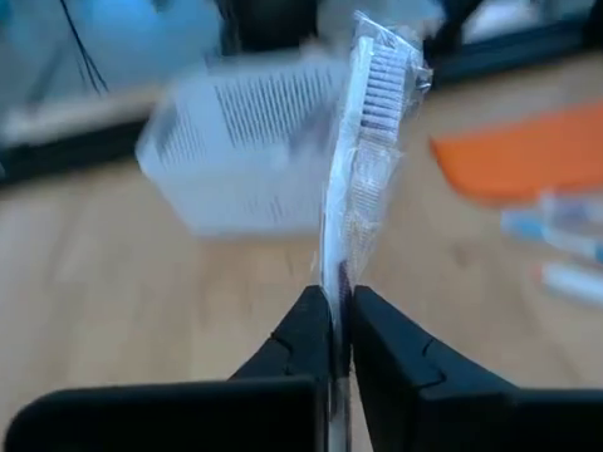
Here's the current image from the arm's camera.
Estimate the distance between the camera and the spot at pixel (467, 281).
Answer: The camera sees the spot at pixel (467, 281) at a depth of 11.4 inches.
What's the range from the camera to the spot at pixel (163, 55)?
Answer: The distance from the camera to the spot at pixel (163, 55) comes out to 105.7 inches.
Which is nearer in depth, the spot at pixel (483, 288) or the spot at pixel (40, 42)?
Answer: Comparing how far the spot at pixel (483, 288) and the spot at pixel (40, 42) are from the camera, the nearer is the spot at pixel (483, 288).
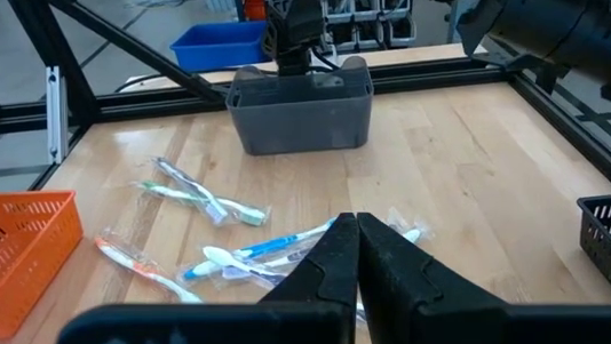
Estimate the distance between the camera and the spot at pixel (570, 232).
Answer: The camera sees the spot at pixel (570, 232) at a depth of 14.3 inches.
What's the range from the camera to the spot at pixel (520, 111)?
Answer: The distance from the camera to the spot at pixel (520, 111) comes out to 21.3 inches.
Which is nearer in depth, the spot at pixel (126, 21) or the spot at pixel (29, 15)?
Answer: Comparing how far the spot at pixel (126, 21) and the spot at pixel (29, 15) are from the camera, the nearer is the spot at pixel (29, 15).
